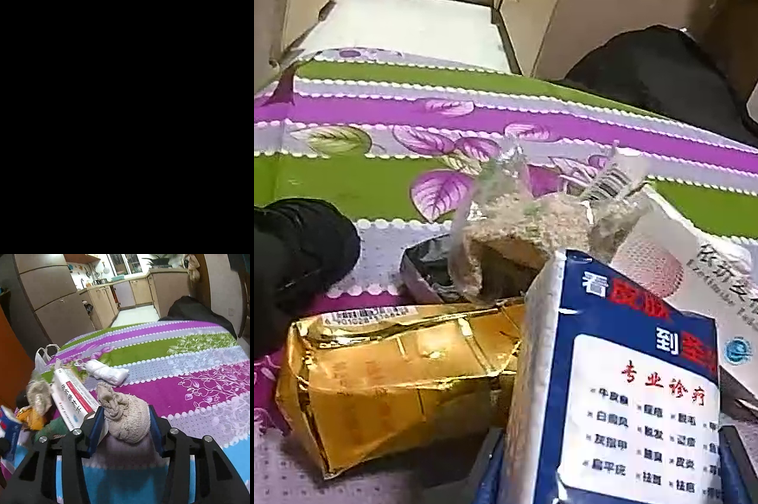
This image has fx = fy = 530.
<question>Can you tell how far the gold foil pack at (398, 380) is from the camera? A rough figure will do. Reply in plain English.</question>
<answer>The gold foil pack at (398, 380) appears at a camera distance of 16 centimetres.</answer>
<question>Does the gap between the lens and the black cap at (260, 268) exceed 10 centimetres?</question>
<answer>yes</answer>
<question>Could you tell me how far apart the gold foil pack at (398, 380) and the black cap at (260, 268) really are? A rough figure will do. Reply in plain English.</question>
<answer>Measured point to point, the gold foil pack at (398, 380) and the black cap at (260, 268) are 7 centimetres apart.</answer>
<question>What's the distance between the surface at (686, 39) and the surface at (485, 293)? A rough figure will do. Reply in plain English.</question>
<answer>The actual distance between the surface at (686, 39) and the surface at (485, 293) is close to 151 centimetres.</answer>
